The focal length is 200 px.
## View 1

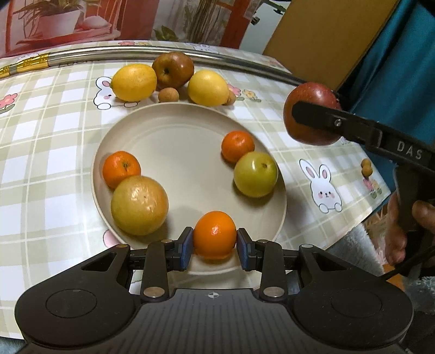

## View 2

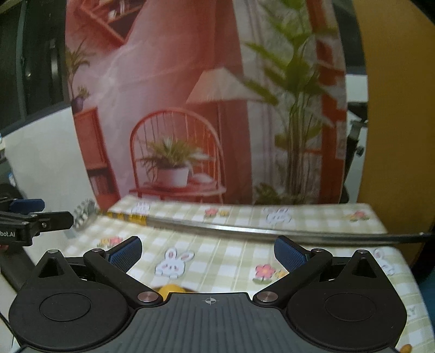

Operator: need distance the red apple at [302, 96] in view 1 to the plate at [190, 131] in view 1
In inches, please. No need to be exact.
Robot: 6 in
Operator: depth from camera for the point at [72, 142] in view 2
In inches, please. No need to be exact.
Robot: 47 in
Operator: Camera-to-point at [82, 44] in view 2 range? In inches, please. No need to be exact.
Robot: 26 in
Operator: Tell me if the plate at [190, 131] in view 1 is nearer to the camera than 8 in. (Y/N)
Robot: N
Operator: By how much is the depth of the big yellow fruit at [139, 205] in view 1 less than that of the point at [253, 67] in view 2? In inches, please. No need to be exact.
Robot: 19 in
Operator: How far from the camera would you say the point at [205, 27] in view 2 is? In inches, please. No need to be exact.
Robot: 23 in
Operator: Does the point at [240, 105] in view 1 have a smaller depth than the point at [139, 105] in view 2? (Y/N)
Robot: Y
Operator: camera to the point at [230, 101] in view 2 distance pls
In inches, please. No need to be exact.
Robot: 27 in
